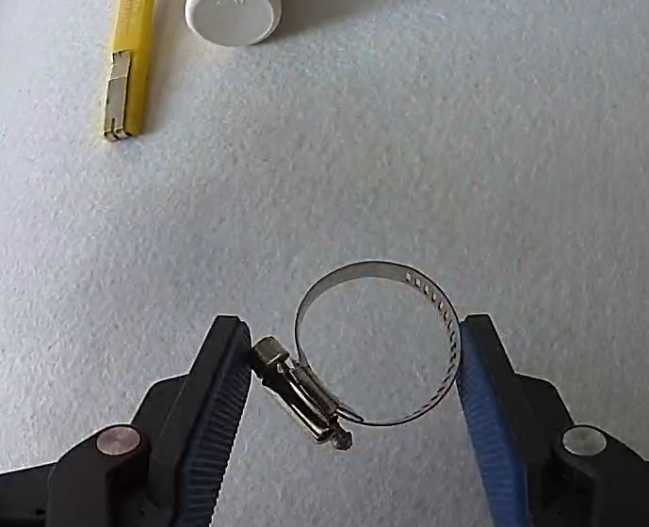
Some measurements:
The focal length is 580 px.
For this image, determine the depth of pixel (188, 196). (Unit: inches)
Answer: 7.7
is pixel (575, 103) closer than 10 in to the camera
Answer: Yes
Depth-wise, which is further back, pixel (496, 135) or pixel (114, 485)?
Answer: pixel (496, 135)
At what distance from the camera does the hose clamp at (380, 353) appear in inches?
Answer: 6.4
What's the distance from my viewpoint to pixel (335, 216) in inches?
Answer: 7.0
